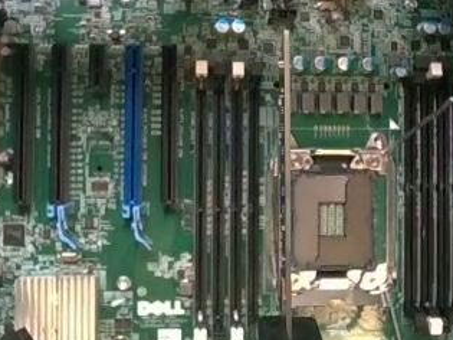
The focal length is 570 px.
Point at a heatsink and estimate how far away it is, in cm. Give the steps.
Position in the image: (53, 306)
Endpoints: (15, 316), (95, 316)
Span in the image = 95 - 15 = 80 px
Physical span ≈ 4.4 cm
Distance from the camera = focal length × physical span / span in the image = 570 × 4.4 / 80 = 31.4 cm
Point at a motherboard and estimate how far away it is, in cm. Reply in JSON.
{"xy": [105, 143], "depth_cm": 32.7}
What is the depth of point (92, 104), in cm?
32.7
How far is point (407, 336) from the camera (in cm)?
33.9
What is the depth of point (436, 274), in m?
0.34
